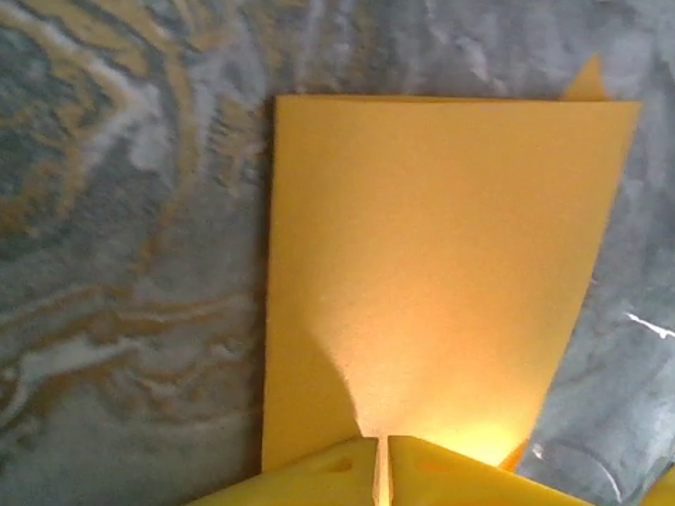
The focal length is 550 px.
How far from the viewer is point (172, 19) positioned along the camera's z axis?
51 millimetres

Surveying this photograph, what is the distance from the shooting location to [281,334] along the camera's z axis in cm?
7.2

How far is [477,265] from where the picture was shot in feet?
0.321

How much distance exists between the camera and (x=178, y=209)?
5.8cm

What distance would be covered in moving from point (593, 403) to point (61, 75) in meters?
0.205

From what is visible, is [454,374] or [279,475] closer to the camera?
[279,475]

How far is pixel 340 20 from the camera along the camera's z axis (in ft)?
0.206

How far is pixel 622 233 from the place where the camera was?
6.01 inches

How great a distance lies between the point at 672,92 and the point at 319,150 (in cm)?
12.2

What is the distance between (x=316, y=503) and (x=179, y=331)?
2.8 cm

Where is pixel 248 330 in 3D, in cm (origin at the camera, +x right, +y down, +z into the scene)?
(-1.1, 1.0, 7.0)

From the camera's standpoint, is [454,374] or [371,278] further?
[454,374]

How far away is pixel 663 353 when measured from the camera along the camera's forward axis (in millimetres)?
252

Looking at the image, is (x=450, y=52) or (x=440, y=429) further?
(x=440, y=429)

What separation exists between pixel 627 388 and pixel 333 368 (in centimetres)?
19.6

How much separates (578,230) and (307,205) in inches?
3.31

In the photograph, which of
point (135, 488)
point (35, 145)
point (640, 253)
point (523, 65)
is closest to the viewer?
point (35, 145)

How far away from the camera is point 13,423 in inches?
2.14

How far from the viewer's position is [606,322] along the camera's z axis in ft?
0.565

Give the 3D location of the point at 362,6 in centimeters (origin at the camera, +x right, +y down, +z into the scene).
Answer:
(0.3, -2.9, 6.4)

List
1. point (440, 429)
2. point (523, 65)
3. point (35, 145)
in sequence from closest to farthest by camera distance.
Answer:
1. point (35, 145)
2. point (523, 65)
3. point (440, 429)

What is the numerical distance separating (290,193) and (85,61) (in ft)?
0.083

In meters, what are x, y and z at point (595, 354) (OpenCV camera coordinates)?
(0.085, 0.034, 0.176)
